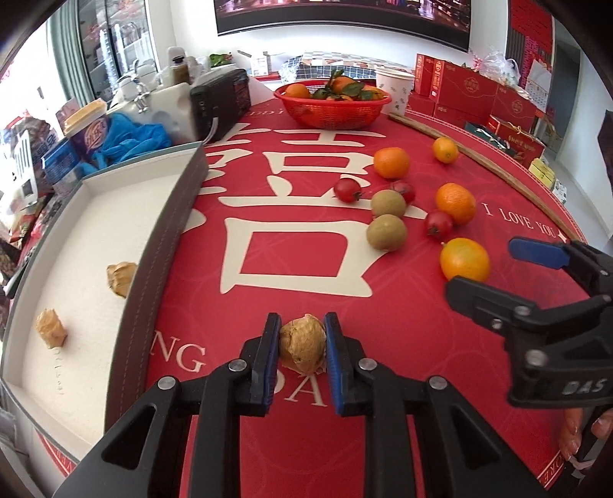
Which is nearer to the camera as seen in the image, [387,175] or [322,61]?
[387,175]

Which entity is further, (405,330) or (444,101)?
(444,101)

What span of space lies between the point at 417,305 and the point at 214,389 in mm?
123

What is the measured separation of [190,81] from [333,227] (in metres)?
0.296

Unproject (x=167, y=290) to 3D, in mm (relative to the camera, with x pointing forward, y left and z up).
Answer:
(147, 95, -20)

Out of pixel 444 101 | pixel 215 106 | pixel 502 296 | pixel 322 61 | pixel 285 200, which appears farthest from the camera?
pixel 322 61

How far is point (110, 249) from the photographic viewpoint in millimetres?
170

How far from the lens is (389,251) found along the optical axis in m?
0.159

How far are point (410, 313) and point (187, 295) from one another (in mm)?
144

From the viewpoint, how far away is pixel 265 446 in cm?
9.0

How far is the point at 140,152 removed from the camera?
227 mm

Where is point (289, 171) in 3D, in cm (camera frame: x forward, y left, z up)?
(22.4, 1.1, 9.1)

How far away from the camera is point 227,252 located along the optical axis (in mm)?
165

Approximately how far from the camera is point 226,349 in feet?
0.403

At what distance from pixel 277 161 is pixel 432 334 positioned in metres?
0.217

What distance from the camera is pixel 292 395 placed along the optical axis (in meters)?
0.107

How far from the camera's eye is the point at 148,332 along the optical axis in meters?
0.120
